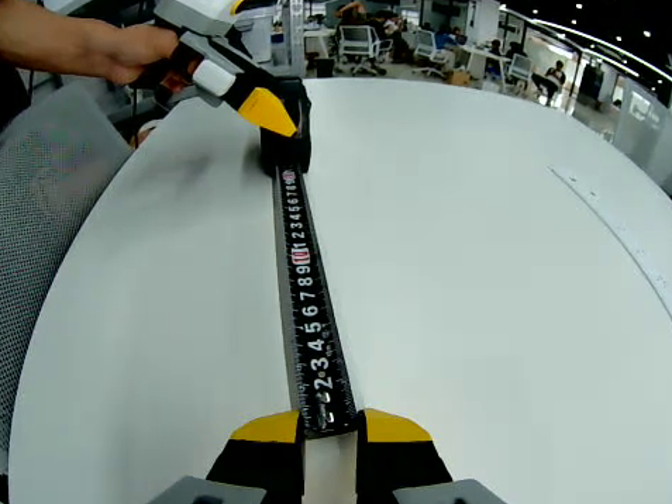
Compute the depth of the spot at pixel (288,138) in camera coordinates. It's about 0.249 m away.
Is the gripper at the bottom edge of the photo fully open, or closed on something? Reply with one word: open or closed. Closed
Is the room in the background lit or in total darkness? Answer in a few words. Lit, with bright ceiling lights
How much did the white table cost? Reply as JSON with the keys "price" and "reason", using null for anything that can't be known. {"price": null, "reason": "The photo can't show what the table cost."}
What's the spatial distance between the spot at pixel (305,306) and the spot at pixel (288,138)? I'd say 0.162 m.
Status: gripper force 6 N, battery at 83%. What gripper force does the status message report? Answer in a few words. 6 N
